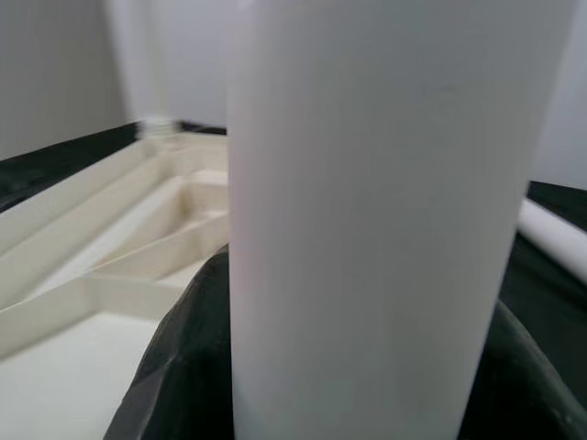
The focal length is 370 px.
**How far from the camera would you say the spot at pixel column 547, row 368 is in inches? Use a full sentence.**
From where the picture was taken, the spot at pixel column 547, row 368 is about 2.3 in away.

**Distance of the spot at pixel column 315, row 357 relative to the spot at pixel column 64, row 265 in inches? Use a full sentence.**
The segment joining the spot at pixel column 64, row 265 and the spot at pixel column 315, row 357 has a length of 11.9 in.

**Find the depth of the spot at pixel column 64, row 265. (Unit: inches) Use a full sentence.**
The estimated depth of the spot at pixel column 64, row 265 from the camera is 11.6 in.

